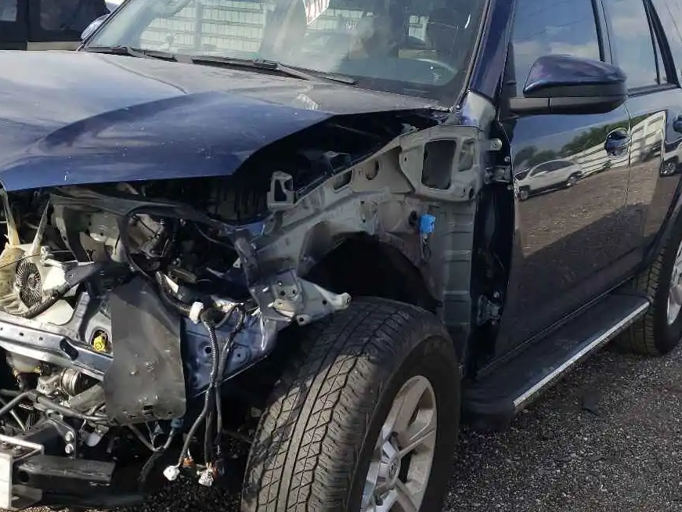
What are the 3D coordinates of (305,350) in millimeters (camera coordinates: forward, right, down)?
(2679, -96, 256)

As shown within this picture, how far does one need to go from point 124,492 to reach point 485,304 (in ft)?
5.02

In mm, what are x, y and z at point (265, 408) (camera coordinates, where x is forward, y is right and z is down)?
(2657, -205, 409)

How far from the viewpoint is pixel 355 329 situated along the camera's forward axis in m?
2.66

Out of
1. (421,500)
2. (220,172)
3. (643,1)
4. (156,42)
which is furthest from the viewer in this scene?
(643,1)

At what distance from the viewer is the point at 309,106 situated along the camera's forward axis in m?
2.77

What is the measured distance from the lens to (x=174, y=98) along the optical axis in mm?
2691

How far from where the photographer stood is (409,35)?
3.56 metres

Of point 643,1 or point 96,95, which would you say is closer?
point 96,95

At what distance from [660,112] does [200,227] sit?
10.1 ft

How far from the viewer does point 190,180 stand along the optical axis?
8.52 ft

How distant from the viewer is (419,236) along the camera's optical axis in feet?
10.3

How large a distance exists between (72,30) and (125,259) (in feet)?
28.3

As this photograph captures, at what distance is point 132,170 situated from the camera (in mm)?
2247

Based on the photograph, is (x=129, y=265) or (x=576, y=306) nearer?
(x=129, y=265)

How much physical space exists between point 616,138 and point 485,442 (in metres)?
1.43

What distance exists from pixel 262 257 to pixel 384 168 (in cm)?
59

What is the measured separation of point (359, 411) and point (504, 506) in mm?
1376

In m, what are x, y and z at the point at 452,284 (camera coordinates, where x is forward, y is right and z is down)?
(3.35, 0.38, 0.10)

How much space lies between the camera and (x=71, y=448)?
2.47m

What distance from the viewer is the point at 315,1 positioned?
3.74m

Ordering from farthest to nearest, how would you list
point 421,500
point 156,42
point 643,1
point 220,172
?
1. point 643,1
2. point 156,42
3. point 421,500
4. point 220,172

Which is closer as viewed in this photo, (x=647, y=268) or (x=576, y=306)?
(x=576, y=306)
